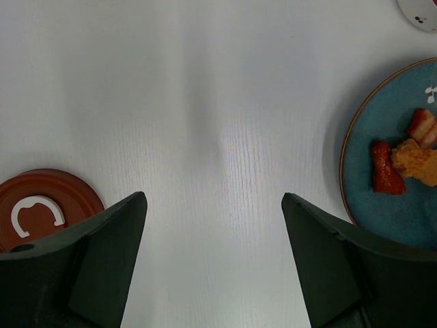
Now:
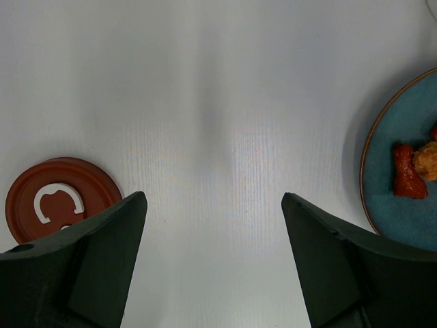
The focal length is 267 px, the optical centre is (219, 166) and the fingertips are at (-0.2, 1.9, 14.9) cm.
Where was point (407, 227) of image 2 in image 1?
[388, 222]
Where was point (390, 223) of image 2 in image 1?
[371, 219]
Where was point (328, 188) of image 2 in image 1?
[310, 187]
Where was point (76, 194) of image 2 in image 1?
[56, 206]
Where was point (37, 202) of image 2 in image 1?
[14, 216]
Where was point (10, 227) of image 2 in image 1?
out of view
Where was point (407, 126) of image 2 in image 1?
[383, 124]
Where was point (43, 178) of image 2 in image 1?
[20, 190]
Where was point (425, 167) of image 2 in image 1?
[403, 163]
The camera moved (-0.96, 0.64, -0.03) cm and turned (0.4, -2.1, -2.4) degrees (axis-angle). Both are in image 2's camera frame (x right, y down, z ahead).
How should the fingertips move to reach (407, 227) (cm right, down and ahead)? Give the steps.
Same point in image 1: (388, 222)
Lens distortion: small
Corrected for the turn = (388, 222) rotated by (-0.4, 2.1, 2.4) degrees = (400, 233)
Disparity in x = 400 − 407 = -7 px, too small to triangulate
Depth by eye ≈ 29.4 cm
Right of the camera ≈ 21.1 cm
Down from the camera ≈ 6.8 cm
From the fingertips = (right, down, depth) − fingertips = (21.1, 6.8, 29.4) − (-0.2, 1.9, 14.9) = (21.3, 4.9, 14.5) cm
Between the fingers? no
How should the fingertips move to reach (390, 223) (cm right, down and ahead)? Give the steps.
Same point in image 1: (371, 219)
Lens distortion: small
Corrected for the turn = (371, 219) rotated by (-0.4, 2.1, 2.4) degrees = (382, 229)
Disparity in x = 382 − 390 = -8 px, too small to triangulate
Depth by eye ≈ 28.8 cm
Right of the camera ≈ 18.7 cm
Down from the camera ≈ 6.2 cm
From the fingertips = (right, down, depth) − fingertips = (18.7, 6.2, 28.8) − (-0.2, 1.9, 14.9) = (18.9, 4.3, 13.9) cm
Between the fingers? no
